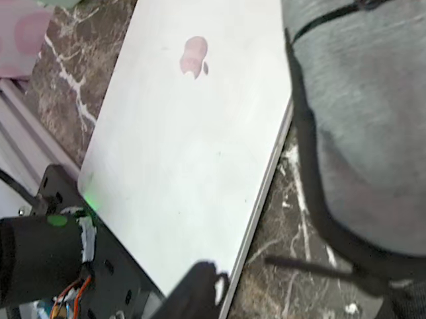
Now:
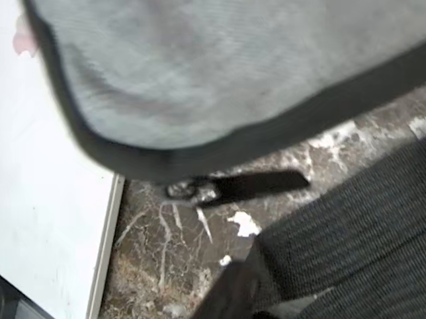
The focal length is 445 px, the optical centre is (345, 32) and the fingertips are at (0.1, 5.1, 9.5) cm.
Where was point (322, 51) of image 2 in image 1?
out of view
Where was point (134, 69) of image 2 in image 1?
[378, 168]
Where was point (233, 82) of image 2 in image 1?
out of view
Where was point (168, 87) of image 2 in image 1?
[402, 191]
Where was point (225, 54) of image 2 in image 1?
out of view
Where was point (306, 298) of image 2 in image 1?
out of view
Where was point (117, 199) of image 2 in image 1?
[254, 221]
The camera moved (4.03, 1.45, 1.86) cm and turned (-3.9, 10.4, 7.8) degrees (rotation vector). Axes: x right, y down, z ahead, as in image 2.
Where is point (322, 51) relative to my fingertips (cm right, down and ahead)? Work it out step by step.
Match in image 1: out of view, so can't triangulate
Depth ≈ 8.8 cm
Right of the camera = (x - centre x) · depth / focal length = (322 - 345) · 8.8 / 445 = -0.5 cm
Down from the camera = (y - centre y) · depth / focal length = (51 - 32) · 8.8 / 445 = 0.4 cm
From the fingertips = (right, down, depth) - fingertips = (-0.5, 0.4, 8.8) - (0.1, 5.1, 9.5) = (-0.6, -4.7, -0.7) cm
If I closed now, would that point be between the fingertips? no
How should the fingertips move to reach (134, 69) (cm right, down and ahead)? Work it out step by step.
Match in image 1: (378, 168)
Lens distortion: small
Without the rotation = (378, 168) rotated by (3.9, -10.4, -7.8) degrees = (313, 135)
Parallax in x = 313 - 134 = 179 px
Pixels from centre = 313 - 345 = -32 px
Depth = (focal length · move right - pixels from centre · move ahead) / parallax = (445 · 4.03 - (-32) · 1.86) / 179 = (1793.35 - (-59.52)) / 179 = 1852.87 / 179 = 10.4 cm
Right of the camera = (x - centre x) · depth / focal length = (134 - 345) · 10.4 / 445 = -4.9 cm
Down from the camera = (y - centre y) · depth / focal length = (69 - 32) · 10.4 / 445 = 0.9 cm
From the fingertips = (right, down, depth) - fingertips = (-4.9, 0.9, 10.4) - (0.1, 5.1, 9.5) = (-5.0, -4.2, 0.9) cm
If I closed now, would that point be between the fingertips? no
